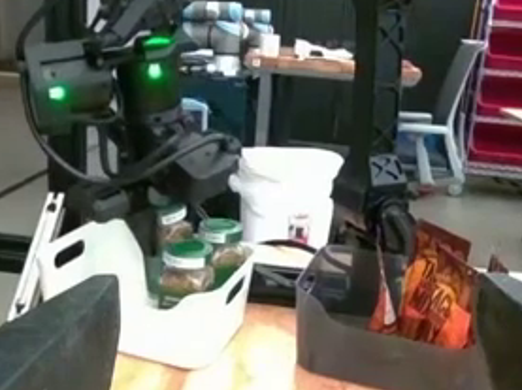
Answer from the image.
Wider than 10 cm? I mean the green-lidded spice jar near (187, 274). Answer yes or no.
No.
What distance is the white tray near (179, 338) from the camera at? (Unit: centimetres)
Around 56.2 cm.
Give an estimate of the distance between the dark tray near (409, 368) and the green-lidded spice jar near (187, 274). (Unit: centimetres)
Around 21.3 cm.
